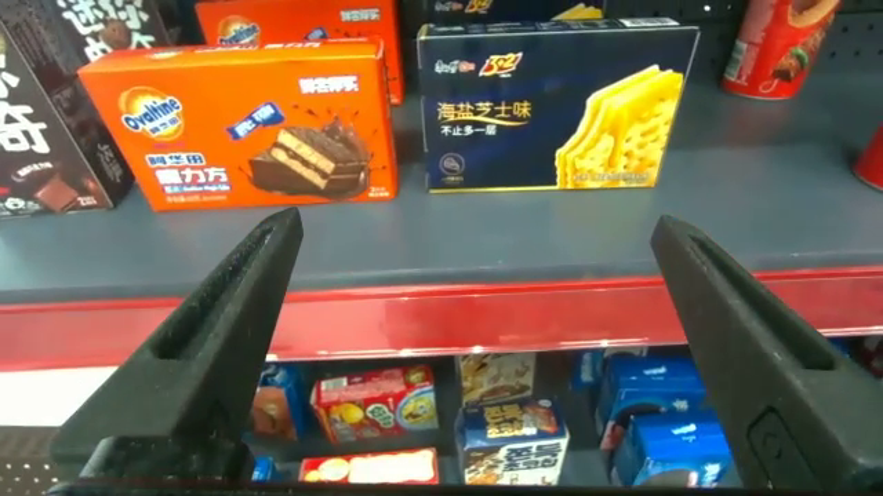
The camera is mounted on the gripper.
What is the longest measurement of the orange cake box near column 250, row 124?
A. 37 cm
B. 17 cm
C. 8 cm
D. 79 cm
B
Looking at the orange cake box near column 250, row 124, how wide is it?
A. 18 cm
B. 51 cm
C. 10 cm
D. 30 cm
C
